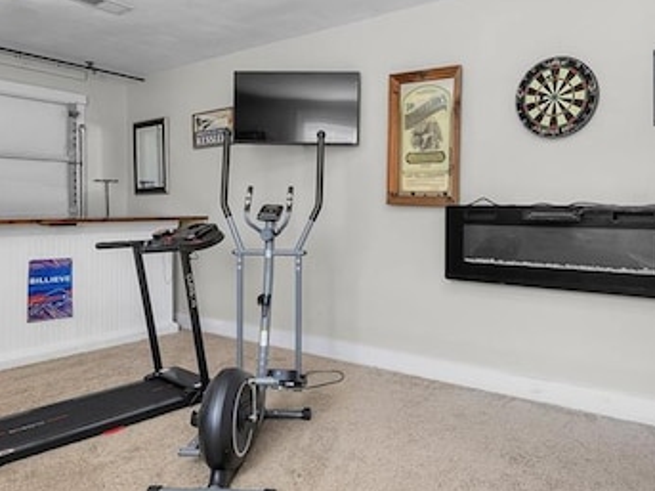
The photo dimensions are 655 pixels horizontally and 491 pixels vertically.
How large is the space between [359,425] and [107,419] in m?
1.31

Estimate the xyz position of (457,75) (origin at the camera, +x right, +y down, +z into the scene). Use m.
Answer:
(0.84, -1.09, 3.24)

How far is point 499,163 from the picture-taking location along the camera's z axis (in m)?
3.13

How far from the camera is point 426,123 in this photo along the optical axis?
3.42 m

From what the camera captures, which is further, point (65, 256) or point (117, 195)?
point (117, 195)

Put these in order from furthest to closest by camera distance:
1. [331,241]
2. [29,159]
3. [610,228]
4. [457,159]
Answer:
1. [29,159]
2. [331,241]
3. [457,159]
4. [610,228]

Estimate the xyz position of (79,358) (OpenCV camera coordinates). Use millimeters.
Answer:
(-1854, 839, 4142)

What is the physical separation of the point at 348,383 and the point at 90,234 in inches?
94.7

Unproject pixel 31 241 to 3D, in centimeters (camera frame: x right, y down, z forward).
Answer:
(-215, -4, 400)

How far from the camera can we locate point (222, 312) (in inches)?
191

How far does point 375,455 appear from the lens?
2451mm

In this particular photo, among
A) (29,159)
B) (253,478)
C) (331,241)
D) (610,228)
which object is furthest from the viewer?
(29,159)

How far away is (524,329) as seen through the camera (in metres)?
3.09

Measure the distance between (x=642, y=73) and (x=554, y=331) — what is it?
1.50 m

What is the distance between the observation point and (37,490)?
7.42ft

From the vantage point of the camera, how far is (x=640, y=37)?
2.60m

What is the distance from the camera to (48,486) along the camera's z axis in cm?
229

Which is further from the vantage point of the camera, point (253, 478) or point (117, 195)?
point (117, 195)

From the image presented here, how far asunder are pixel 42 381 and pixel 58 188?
90.3 inches

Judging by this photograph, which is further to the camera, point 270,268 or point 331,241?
point 331,241

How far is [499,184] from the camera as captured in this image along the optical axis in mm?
3137

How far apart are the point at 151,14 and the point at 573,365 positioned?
364 centimetres

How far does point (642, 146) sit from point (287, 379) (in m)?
2.29
